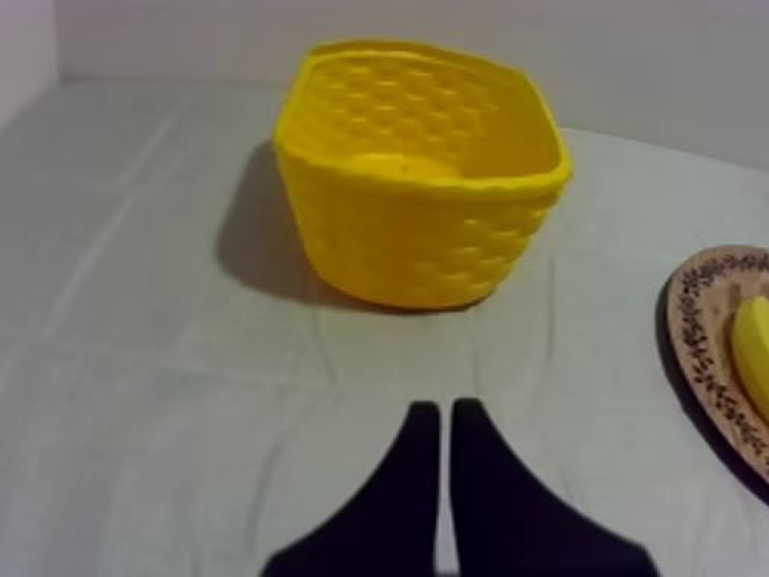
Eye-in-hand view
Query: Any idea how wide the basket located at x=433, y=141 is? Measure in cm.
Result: 17.5
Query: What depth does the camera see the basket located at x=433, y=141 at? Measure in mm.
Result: 542
